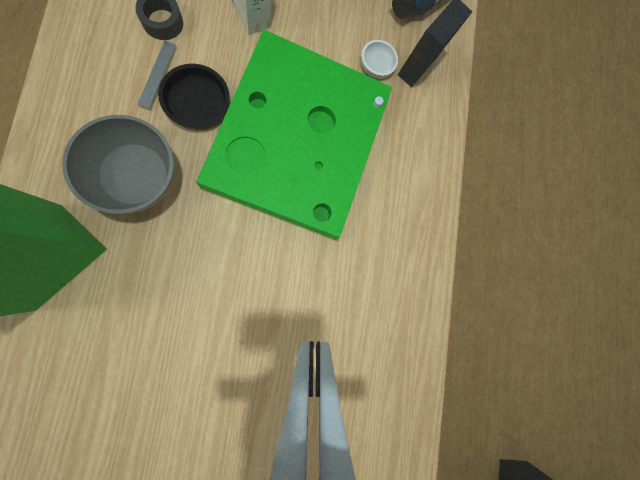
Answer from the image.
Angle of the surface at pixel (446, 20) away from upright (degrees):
90
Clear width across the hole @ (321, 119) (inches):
1.4
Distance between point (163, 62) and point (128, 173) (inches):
5.6
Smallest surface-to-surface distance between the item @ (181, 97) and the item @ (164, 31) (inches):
1.8
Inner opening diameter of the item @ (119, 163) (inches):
3.8
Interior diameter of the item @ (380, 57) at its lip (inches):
1.7
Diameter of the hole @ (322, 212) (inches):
0.9
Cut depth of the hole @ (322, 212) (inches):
0.7
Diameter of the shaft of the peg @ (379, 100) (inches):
0.4
